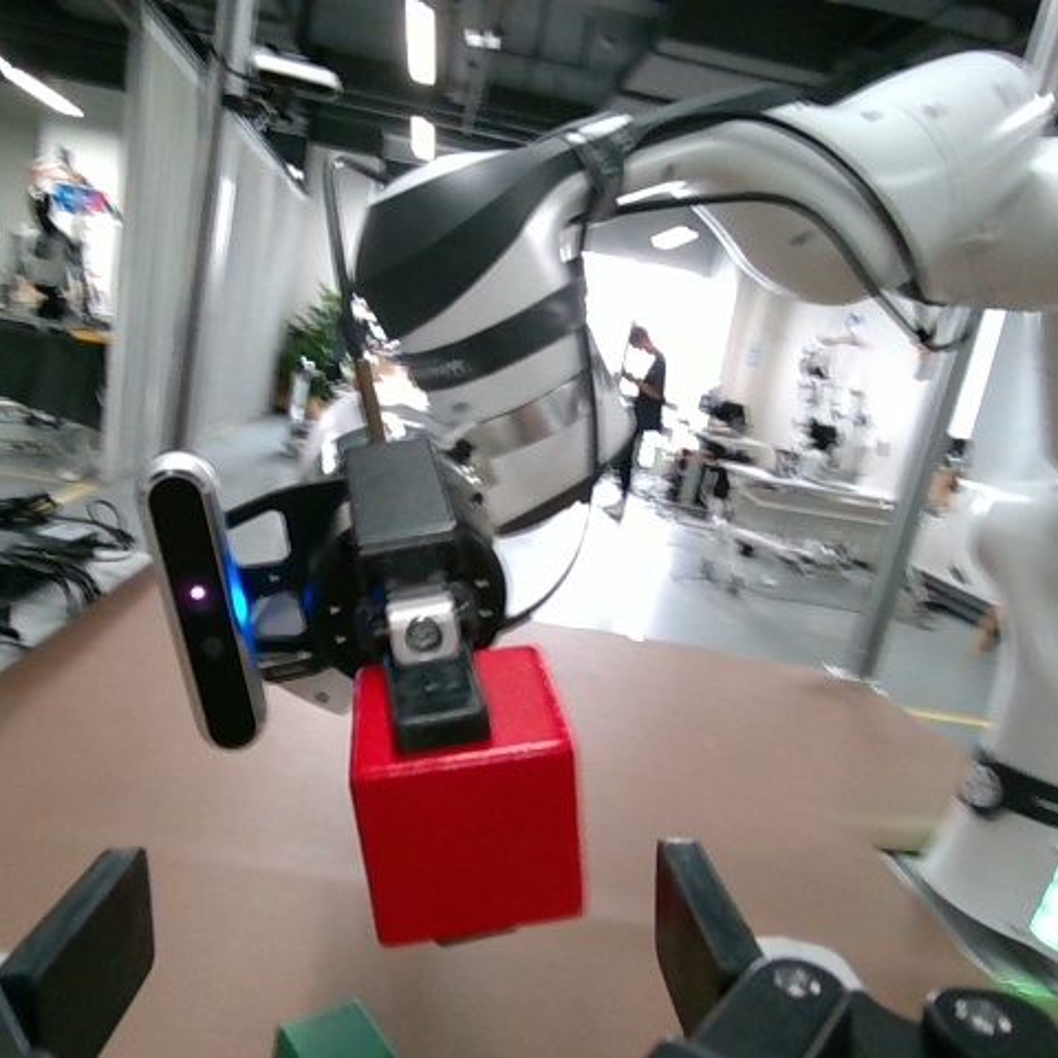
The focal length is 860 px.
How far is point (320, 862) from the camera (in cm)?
70.4
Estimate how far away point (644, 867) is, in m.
0.788
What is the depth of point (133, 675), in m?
0.980
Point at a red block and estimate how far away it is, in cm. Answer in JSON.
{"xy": [470, 836], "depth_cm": 25.9}
